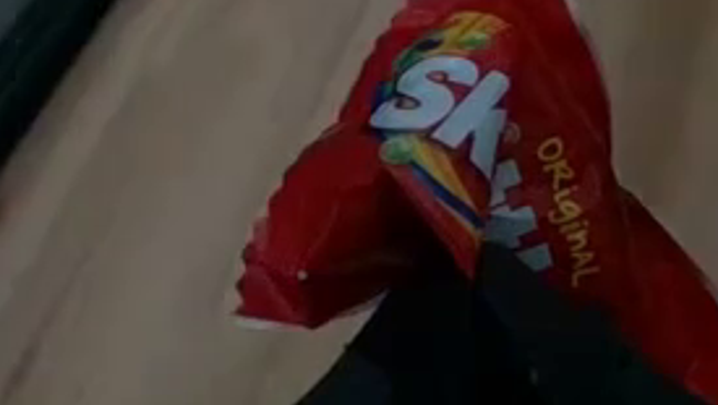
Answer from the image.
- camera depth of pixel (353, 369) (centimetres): 7.2
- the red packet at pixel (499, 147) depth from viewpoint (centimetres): 10.2
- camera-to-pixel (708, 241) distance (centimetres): 28.1
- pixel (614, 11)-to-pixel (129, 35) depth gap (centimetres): 6.3
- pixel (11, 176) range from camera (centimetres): 37.6
